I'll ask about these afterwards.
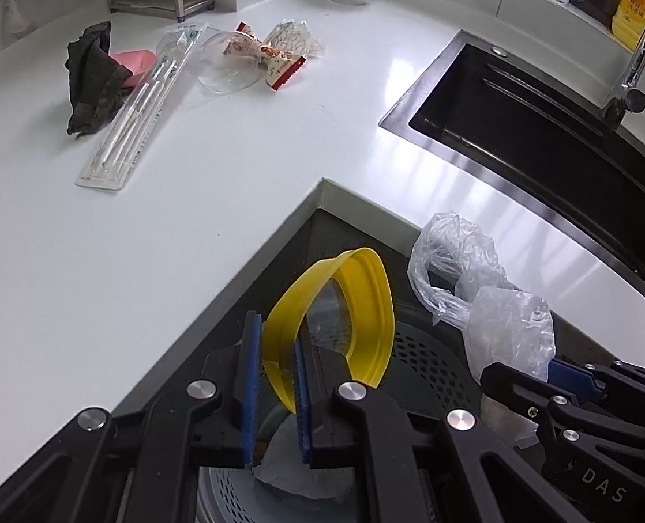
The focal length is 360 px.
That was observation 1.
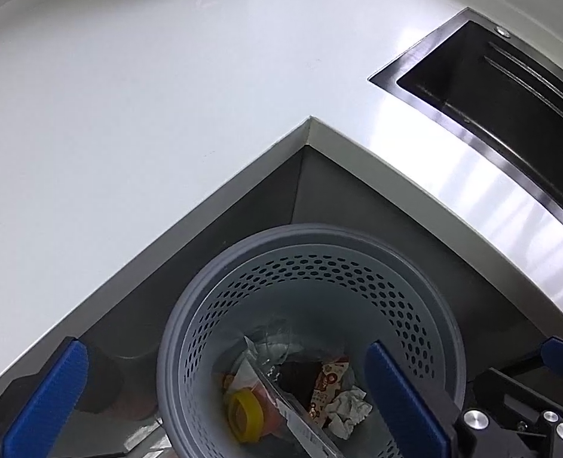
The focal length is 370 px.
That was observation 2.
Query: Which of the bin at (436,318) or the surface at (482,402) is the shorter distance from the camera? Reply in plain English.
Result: In the depth comparison of the bin at (436,318) and the surface at (482,402), the closer one is the surface at (482,402).
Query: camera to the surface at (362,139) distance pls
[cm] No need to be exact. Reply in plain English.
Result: The camera sees the surface at (362,139) at a depth of 31 cm.
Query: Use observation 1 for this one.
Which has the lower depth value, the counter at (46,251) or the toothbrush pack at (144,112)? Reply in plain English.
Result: Looking at the counter at (46,251) and the toothbrush pack at (144,112), the camera sits closer to the counter.
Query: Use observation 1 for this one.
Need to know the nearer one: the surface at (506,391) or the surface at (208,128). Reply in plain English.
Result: Of the two, the surface at (506,391) and the surface at (208,128), the one nearest the camera is the surface at (506,391).
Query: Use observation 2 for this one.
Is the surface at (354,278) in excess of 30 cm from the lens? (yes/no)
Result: yes
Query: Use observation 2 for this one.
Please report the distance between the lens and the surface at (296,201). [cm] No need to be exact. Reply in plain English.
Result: The image puts the surface at (296,201) at a depth of 48 cm.
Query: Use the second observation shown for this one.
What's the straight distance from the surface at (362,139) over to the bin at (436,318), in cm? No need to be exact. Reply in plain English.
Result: The segment joining the surface at (362,139) and the bin at (436,318) has a length of 18 cm.
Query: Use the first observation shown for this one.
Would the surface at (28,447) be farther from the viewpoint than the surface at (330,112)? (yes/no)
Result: no
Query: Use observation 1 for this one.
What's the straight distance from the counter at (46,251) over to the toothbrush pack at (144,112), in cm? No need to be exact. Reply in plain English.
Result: From the counter at (46,251) to the toothbrush pack at (144,112) it is 16 cm.
